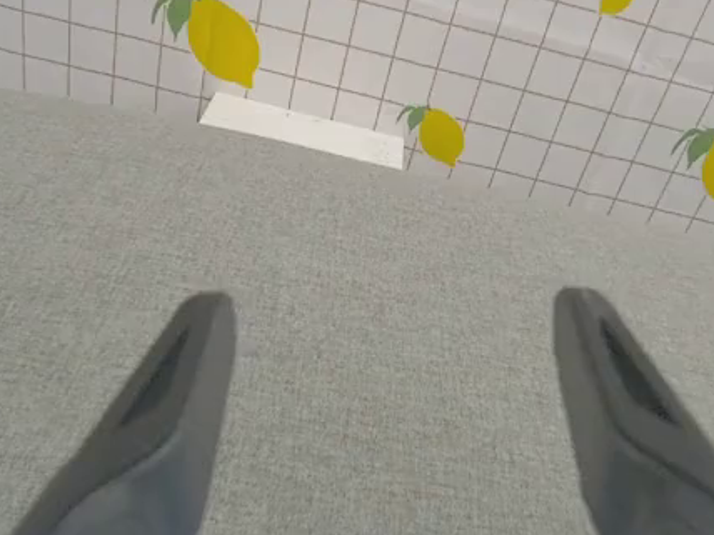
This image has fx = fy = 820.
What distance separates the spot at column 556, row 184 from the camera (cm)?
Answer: 88.6 centimeters.
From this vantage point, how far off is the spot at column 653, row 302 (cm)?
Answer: 34.4 centimeters.
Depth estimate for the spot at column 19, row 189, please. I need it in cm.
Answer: 31.7 centimeters.
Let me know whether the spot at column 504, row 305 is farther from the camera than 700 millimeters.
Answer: No.
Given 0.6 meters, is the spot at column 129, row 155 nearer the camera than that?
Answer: Yes.
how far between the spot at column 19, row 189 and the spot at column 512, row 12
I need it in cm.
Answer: 59.1 centimeters.
